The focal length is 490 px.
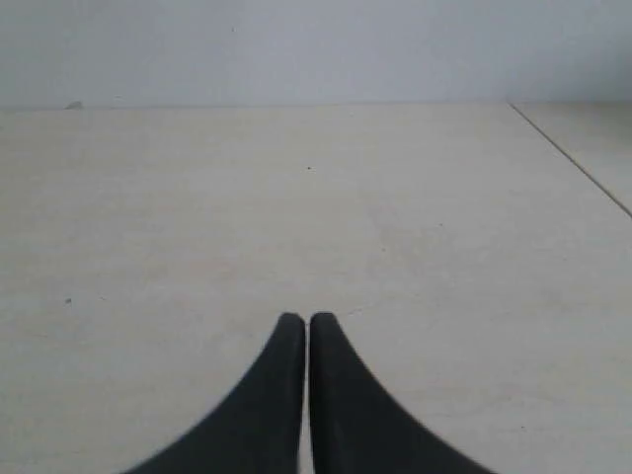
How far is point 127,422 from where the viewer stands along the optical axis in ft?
0.869

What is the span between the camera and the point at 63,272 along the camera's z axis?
362 millimetres

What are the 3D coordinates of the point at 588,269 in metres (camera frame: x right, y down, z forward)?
(0.209, 0.041, 0.377)

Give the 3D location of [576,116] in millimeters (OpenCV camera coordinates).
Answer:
(333, -127, 626)

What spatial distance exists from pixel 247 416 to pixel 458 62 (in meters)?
0.629

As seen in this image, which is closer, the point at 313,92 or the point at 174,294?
the point at 174,294

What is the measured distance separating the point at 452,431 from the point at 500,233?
19.8 cm

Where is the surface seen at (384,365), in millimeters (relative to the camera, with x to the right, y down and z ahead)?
(43, 92, 298)

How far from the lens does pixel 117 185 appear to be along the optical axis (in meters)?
0.465

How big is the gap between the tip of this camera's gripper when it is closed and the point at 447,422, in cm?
18.5

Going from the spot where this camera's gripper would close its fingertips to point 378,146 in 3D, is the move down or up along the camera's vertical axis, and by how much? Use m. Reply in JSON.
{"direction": "up", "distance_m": 0.109}

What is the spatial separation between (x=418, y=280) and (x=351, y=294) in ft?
0.176

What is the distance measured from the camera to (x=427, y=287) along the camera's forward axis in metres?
0.356

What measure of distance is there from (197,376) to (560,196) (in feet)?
1.202

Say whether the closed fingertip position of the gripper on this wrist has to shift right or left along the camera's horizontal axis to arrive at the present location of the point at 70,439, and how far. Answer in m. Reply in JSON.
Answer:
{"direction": "left", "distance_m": 0.127}

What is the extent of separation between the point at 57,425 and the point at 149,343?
0.065 meters

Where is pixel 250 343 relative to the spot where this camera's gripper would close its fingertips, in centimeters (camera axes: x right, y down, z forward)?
(-4.0, 4.9, 19.0)

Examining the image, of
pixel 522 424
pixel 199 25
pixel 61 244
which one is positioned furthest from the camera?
pixel 199 25

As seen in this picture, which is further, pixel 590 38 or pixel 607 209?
pixel 590 38

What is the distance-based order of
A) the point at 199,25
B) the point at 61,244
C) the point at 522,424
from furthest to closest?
the point at 199,25, the point at 61,244, the point at 522,424

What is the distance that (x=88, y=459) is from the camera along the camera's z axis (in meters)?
0.248

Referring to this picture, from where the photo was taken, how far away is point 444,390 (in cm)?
28.6

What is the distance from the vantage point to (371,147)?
1.781ft

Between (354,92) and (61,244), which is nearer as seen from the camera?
(61,244)

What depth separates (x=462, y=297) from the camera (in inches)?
13.73

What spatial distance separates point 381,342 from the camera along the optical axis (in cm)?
31.4

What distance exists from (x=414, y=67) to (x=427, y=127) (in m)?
0.092
